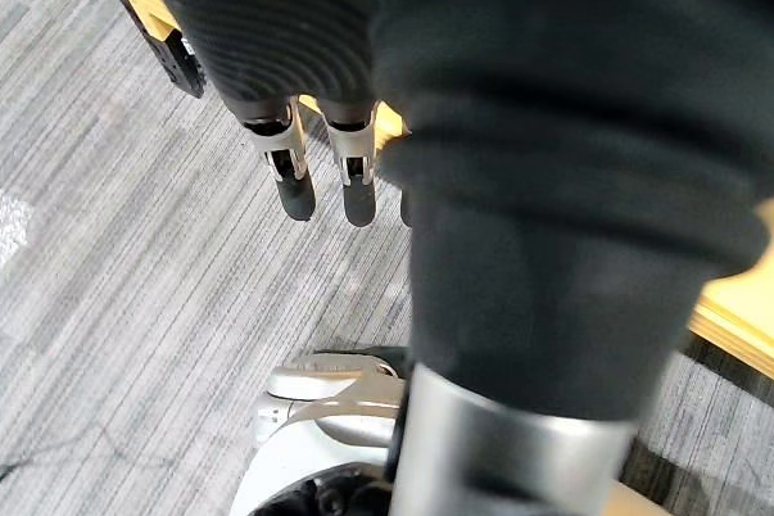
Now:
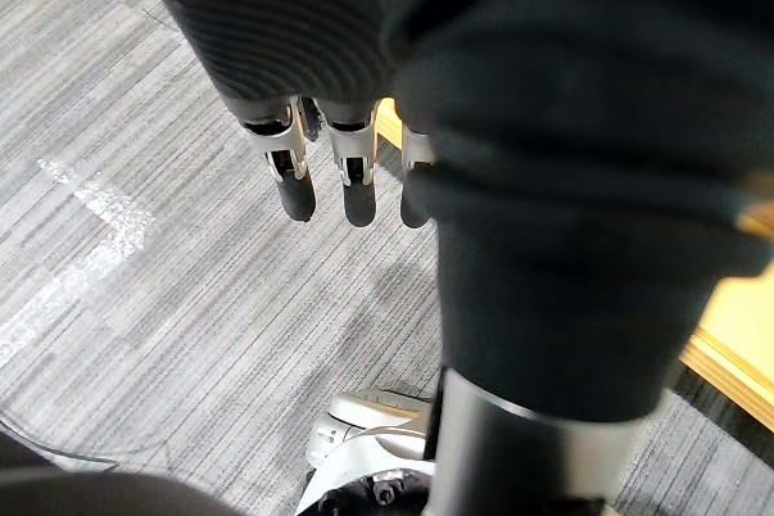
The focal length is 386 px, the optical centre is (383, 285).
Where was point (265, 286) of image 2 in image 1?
[173, 264]
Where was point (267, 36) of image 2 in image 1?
on the gripper
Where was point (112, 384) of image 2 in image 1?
[24, 394]
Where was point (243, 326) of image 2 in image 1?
[157, 310]
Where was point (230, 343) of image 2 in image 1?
[146, 330]
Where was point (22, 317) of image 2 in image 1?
out of view
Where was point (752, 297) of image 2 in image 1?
hidden
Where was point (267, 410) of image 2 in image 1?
[200, 390]
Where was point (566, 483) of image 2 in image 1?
on the gripper
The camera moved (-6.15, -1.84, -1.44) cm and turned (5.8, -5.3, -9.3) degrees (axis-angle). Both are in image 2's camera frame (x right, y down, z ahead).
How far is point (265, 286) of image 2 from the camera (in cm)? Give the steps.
In image 1: (173, 264)
Lens distortion: small
With the camera's turn undone = (173, 264) rotated by (-5.8, 5.3, 9.3) degrees = (221, 274)
Shift in x = 221 - 265 = -44 px
Pixels from centre = 221 - 383 = -162 px
Depth = (focal length × move right - pixels from centre × move ahead) / shift = (386 × (-6.15) - (-162) × (-1.44)) / (-44) = (-2373.9 - 233.28) / (-44) = -2607.18 / (-44) = 59.3 cm
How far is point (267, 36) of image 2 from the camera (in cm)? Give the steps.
In image 1: it moves with the camera, so can't triangulate
Depth ≈ 6.5 cm
